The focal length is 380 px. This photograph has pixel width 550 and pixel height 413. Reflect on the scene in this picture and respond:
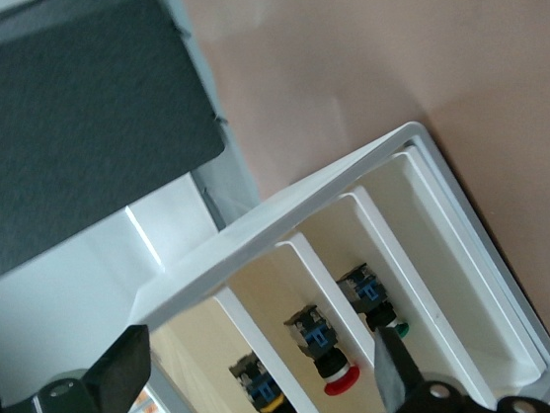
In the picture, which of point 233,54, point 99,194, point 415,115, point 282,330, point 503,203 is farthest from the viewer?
point 99,194

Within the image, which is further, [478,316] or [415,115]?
[478,316]

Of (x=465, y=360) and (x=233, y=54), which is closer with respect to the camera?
(x=465, y=360)

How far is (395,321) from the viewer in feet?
1.229

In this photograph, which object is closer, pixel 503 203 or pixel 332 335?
pixel 503 203

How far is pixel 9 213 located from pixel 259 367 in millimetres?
2534

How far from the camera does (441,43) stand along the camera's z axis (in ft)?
0.926

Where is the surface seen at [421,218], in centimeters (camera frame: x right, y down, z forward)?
(14.1, 1.2, 36.5)

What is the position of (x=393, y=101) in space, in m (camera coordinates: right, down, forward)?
(0.111, -0.098, 0.353)

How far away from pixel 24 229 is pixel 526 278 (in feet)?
8.827

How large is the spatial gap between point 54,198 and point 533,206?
2642 mm

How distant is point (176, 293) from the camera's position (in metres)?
0.248

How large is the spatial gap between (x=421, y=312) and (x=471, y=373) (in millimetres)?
66

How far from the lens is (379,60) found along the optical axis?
0.341 metres

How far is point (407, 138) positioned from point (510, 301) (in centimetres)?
18.1

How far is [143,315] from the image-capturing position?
0.807ft

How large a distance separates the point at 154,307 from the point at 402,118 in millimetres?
269

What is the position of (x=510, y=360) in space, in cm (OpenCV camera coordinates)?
(23.5, 15.3, 37.1)

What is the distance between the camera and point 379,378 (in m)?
0.142

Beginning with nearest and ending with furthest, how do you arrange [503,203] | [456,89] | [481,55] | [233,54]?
1. [481,55]
2. [456,89]
3. [503,203]
4. [233,54]

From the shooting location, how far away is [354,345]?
0.314m

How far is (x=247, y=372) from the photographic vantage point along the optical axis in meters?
0.313

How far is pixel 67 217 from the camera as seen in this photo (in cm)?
248.8
